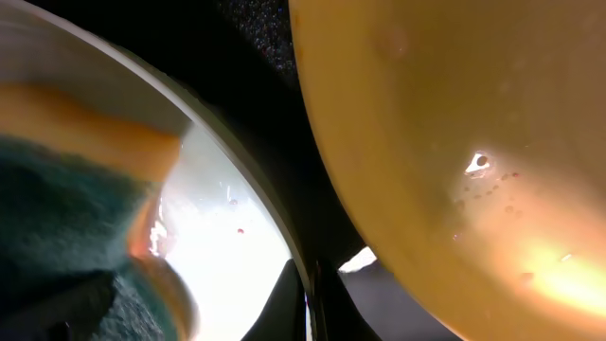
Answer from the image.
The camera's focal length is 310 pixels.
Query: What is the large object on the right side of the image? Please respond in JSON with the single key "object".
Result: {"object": "yellow dish"}
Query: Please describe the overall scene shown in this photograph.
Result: The photograph is a blurry close-up of two rounded, glossy dishes, a white one on the left and a yellow one on the right, with a dark surface visible between them. A teal and orange item lies within the white dish. The black tips of a gripper are visible at the bottom edge.
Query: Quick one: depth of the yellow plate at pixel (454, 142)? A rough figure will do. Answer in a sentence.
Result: The yellow plate at pixel (454, 142) is at a depth of 74 mm.
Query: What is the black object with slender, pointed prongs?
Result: It is the tip of the gripper.
